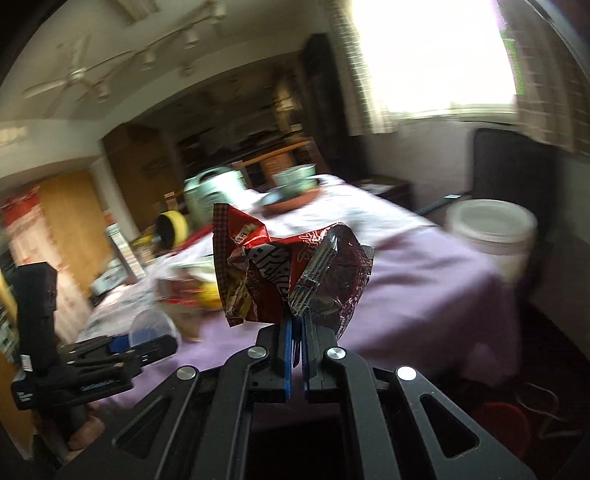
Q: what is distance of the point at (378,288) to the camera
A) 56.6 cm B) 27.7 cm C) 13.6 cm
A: B) 27.7 cm
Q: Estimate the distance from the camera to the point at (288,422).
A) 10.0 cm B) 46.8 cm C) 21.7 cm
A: C) 21.7 cm
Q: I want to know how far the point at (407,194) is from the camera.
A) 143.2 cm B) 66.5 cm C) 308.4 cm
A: A) 143.2 cm
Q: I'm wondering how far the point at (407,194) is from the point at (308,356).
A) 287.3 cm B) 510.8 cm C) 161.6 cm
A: C) 161.6 cm
